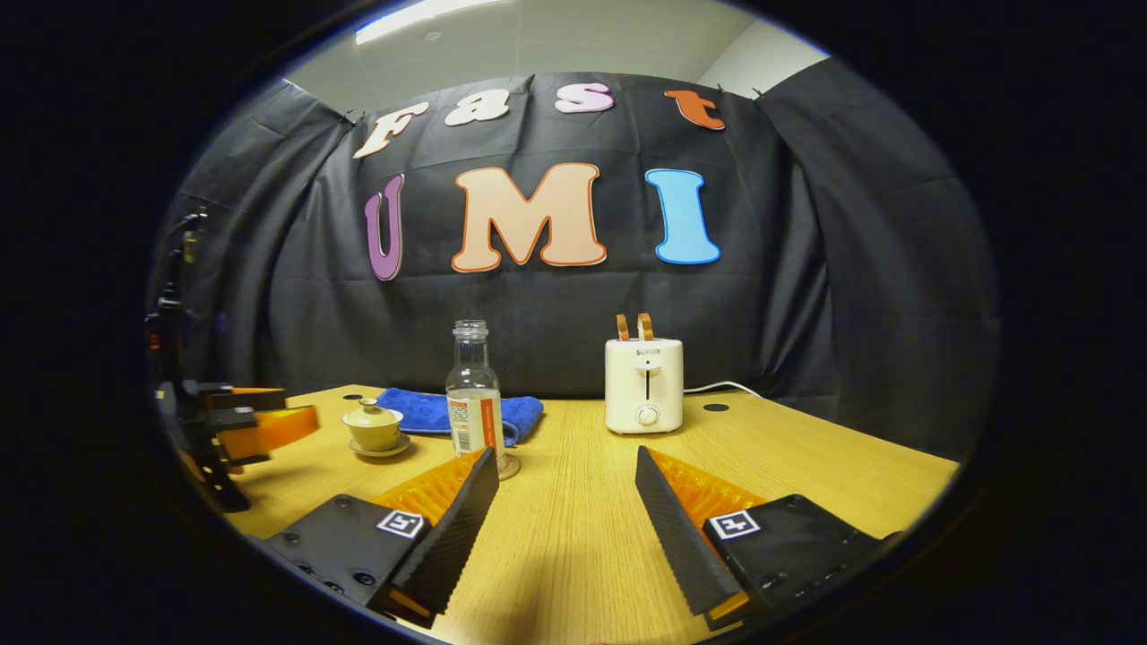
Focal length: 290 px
**The white toaster at (642, 361) width?**
11.7 centimeters

**Say which is more distant from the camera: the coaster at (404, 440) or the blue cloth at (419, 406).**
the blue cloth

